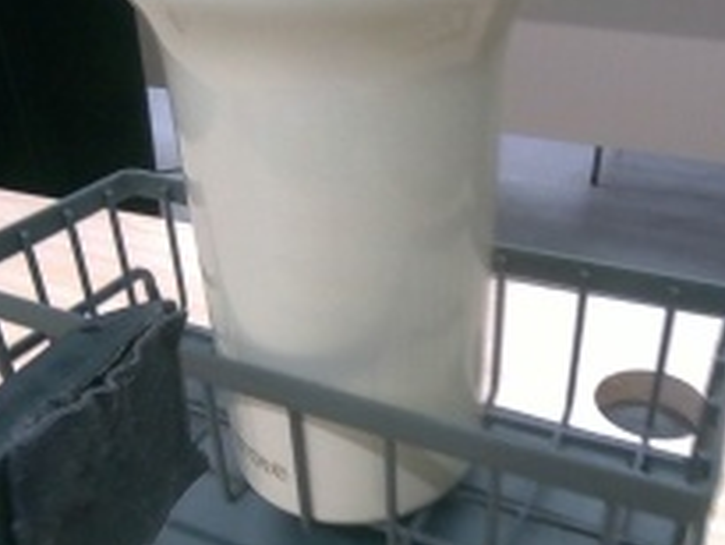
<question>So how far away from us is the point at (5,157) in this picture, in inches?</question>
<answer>About 55.8 in</answer>
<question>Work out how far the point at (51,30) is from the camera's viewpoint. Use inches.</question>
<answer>About 53.9 in</answer>
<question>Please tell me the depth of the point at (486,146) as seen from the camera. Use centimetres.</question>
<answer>About 18.3 cm</answer>
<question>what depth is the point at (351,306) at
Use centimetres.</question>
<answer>About 18.3 cm</answer>
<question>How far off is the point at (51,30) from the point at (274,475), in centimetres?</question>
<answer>About 133.8 cm</answer>
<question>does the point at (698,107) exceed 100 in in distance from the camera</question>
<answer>Nope</answer>
